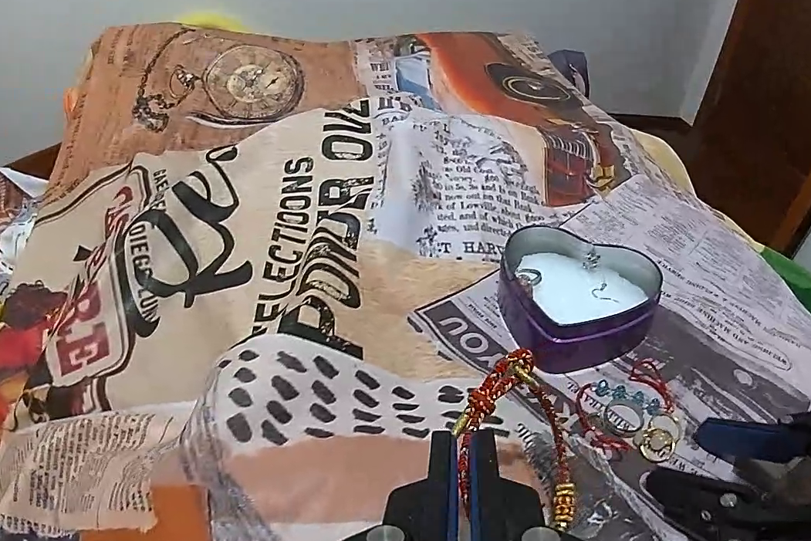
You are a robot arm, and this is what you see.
Operator: Does the heart-shaped tin located at [561, 346] appear somewhere other than left of the photo's centre?
Robot: Yes
Operator: If air were blown at the newspaper-print cloth located at [204, 412] from the photo's middle outward, which way would the newspaper-print cloth located at [204, 412] be pushed, right or left?
Robot: Left
